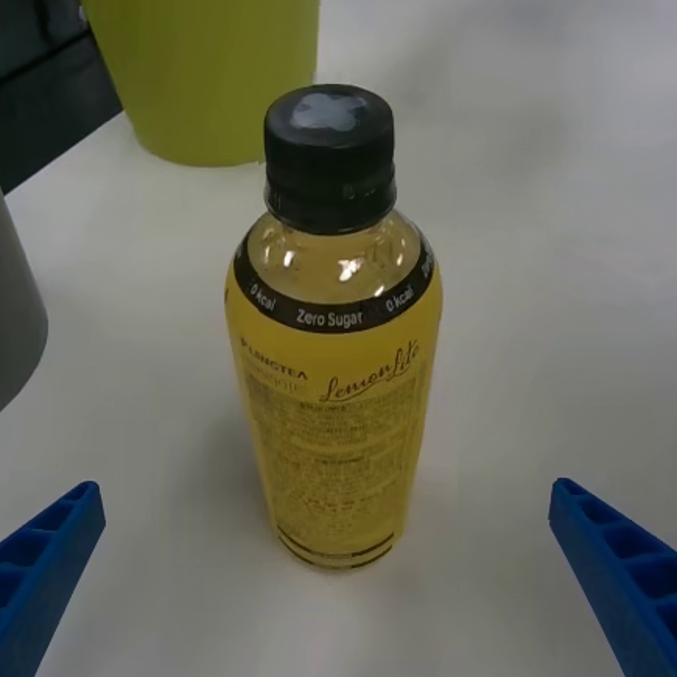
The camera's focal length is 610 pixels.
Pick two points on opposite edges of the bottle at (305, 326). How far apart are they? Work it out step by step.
True span ~ 5.8 cm
Endpoints: (228, 326), (438, 326)
Span in the image = 438 - 228 = 210 px
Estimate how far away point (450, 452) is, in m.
0.31
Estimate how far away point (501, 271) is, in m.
0.40
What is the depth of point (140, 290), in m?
0.39
